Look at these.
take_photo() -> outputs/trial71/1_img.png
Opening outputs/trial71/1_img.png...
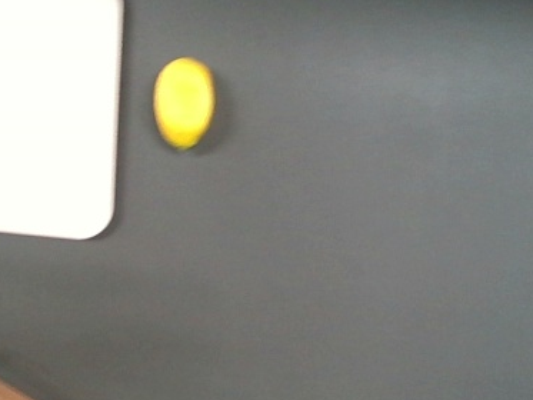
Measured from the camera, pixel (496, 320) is 60.3cm away.
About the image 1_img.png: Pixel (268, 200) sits 58.3cm from the camera.
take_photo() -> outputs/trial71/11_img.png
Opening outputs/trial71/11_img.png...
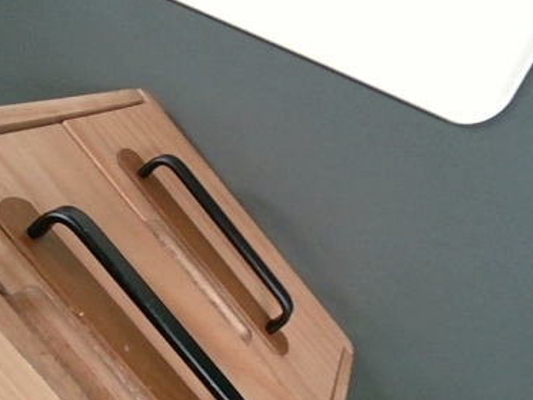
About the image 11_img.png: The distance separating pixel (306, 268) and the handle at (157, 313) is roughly 29.1cm.
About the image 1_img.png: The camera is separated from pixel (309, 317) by 59.9cm.
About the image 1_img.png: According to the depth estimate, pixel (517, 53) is 57.1cm from the camera.
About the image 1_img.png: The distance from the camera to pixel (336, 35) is 56.5cm.
